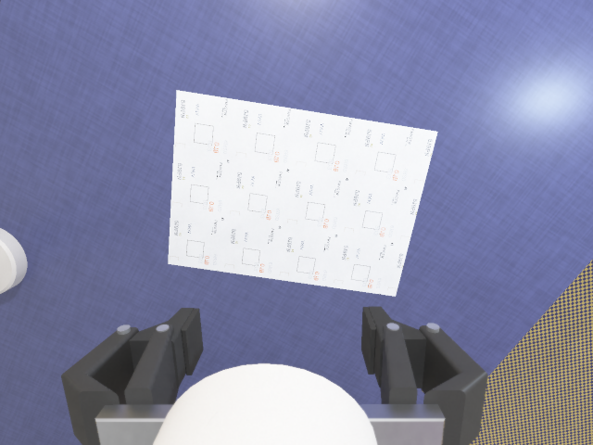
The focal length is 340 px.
1. In this picture, how far from the camera is the point at [298, 184], in centimetres? Number only.
40
2. distance from the point at [15, 6] to the point at [566, 77], in centimetres? Number only.
59
3. distance camera the point at [518, 272]
Measure in centimetres. Number only.
43
4. dist the point at [298, 184] to the point at [584, 435], in centimetres? Number only.
166
